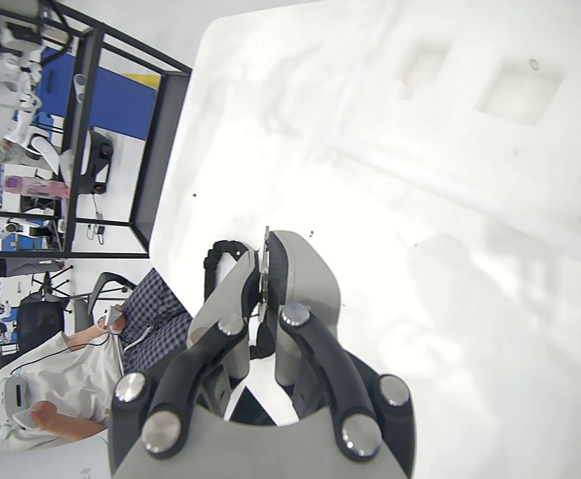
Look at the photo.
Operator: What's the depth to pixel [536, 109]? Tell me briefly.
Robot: Depth: 211 mm.
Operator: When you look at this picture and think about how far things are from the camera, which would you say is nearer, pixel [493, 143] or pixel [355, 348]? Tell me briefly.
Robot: The nearer one is pixel [493, 143].
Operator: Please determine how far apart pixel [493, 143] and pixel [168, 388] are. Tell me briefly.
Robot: Close to 286 mm.
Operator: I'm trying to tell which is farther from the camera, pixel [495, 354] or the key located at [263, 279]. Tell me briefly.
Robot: Pixel [495, 354] is further away.
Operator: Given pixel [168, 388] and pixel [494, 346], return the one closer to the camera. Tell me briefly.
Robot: Looks like pixel [168, 388].
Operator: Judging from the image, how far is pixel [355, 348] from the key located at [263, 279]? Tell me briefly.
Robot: They're about 259 mm apart.
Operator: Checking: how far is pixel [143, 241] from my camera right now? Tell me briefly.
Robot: 1191 mm from the camera.
